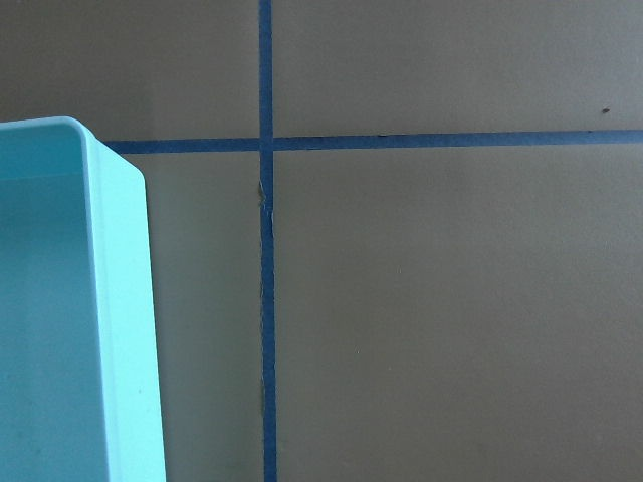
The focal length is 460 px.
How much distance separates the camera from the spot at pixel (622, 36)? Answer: About 0.356 m from the camera.
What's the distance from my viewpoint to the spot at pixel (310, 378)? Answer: 0.354 m from the camera.
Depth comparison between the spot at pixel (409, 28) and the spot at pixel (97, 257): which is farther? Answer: That would be the spot at pixel (409, 28).
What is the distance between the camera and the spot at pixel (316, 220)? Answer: I'd estimate 0.357 m.
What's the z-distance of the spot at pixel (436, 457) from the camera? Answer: Roughly 0.352 m from the viewpoint.
